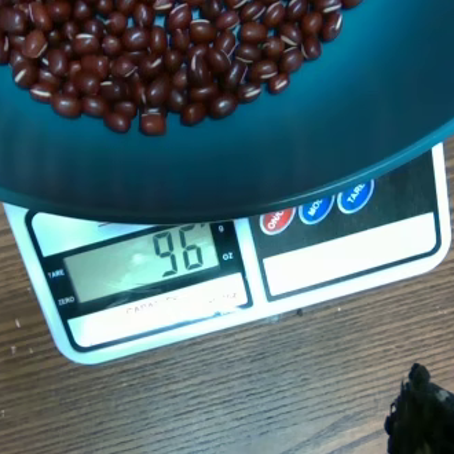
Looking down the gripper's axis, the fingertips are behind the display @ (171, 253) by 0.069 m.
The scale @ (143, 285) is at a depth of 0.160 m.
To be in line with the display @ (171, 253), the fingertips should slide 0.007 m to the left.
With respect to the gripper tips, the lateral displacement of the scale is 0.017 m to the left.
